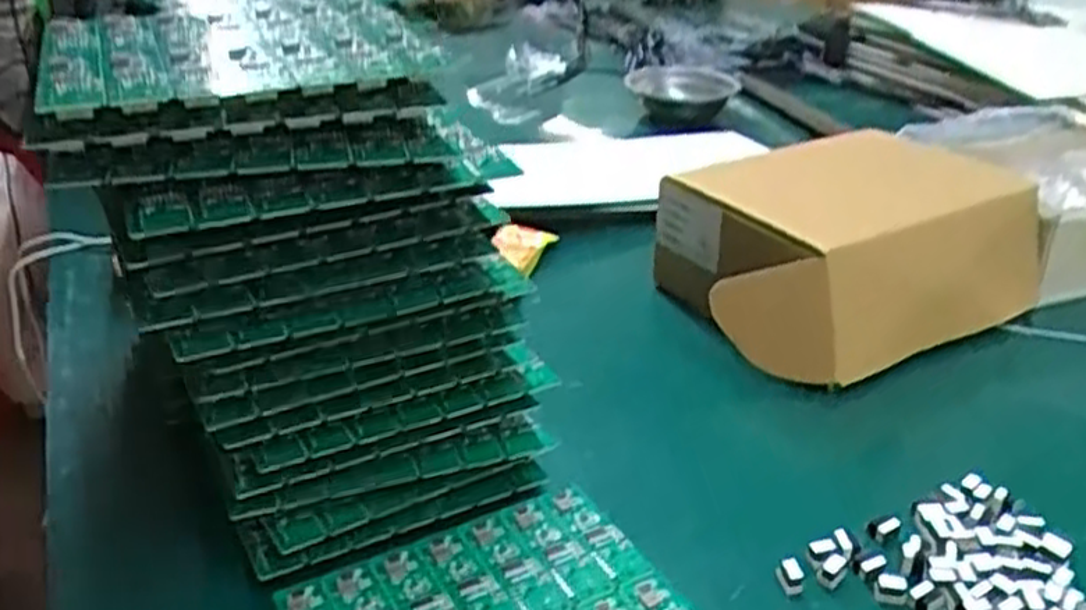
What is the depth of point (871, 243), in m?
0.634
